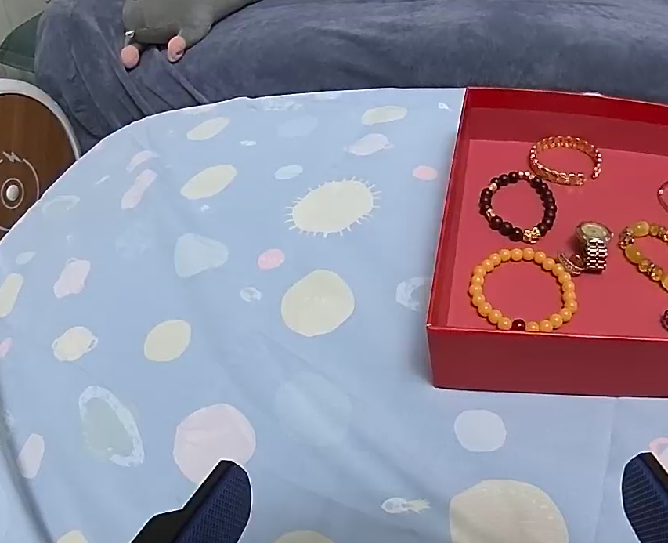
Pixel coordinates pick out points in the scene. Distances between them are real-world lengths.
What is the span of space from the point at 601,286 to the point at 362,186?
0.187 meters

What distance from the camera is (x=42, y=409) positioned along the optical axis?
0.273m

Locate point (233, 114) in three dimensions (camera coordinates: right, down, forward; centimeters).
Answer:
(-11.9, -17.8, 52.5)

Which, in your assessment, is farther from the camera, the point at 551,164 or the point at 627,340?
the point at 551,164

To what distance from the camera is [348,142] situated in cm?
41.8

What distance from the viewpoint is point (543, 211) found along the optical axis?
302 millimetres

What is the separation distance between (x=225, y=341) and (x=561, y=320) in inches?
7.47

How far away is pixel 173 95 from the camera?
98.0 cm

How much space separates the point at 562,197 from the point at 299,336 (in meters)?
0.205

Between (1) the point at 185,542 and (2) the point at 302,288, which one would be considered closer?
(1) the point at 185,542

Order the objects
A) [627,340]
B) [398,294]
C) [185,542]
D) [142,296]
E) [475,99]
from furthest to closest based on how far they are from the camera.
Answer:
[475,99], [142,296], [398,294], [627,340], [185,542]

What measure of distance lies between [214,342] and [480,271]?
0.161m

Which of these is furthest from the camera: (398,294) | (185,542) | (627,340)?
(398,294)

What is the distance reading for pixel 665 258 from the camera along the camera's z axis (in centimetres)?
25.2

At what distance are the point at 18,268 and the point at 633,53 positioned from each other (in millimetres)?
967

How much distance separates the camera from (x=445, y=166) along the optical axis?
362 mm

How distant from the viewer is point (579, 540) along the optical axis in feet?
0.513

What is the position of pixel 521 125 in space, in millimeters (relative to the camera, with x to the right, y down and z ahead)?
(146, -121, 356)

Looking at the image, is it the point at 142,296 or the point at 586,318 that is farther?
the point at 142,296

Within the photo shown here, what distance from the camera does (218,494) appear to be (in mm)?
88

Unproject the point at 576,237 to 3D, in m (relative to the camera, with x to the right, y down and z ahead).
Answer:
(0.153, -0.024, 0.280)

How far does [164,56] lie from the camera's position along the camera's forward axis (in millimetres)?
986

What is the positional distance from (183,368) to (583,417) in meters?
0.219
